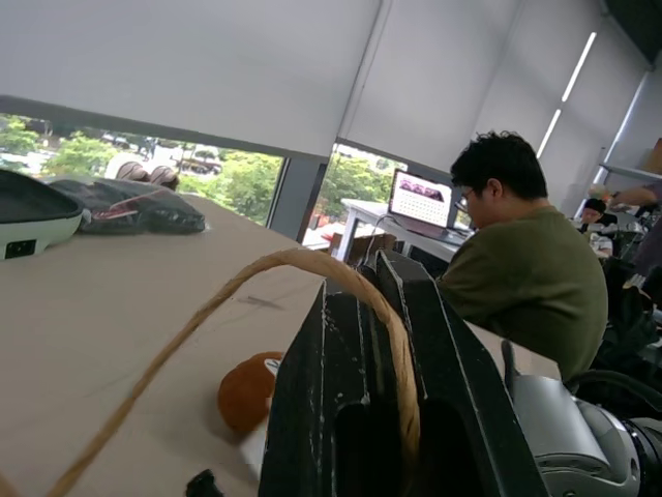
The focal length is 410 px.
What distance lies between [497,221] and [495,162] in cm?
14.5

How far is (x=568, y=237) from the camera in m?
0.94

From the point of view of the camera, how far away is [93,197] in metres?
0.53

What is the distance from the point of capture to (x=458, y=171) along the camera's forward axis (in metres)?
1.07

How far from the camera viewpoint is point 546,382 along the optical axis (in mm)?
223

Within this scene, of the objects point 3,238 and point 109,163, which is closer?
point 3,238

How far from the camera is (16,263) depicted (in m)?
0.41

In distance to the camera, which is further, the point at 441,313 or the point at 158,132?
the point at 158,132

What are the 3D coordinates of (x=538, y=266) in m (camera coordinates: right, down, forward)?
(0.446, 0.041, 0.881)

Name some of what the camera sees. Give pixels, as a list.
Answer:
- tan cord handle (277, 259)

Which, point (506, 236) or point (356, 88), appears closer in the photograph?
point (506, 236)

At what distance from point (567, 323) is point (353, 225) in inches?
36.15

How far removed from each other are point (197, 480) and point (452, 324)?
24.1 centimetres

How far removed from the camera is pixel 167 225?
0.60 metres

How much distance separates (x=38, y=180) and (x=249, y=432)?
449 millimetres

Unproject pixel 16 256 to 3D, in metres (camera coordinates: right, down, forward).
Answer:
(-0.327, 0.009, 0.418)

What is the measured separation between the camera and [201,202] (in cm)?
79.6

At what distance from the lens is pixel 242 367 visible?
0.30 meters
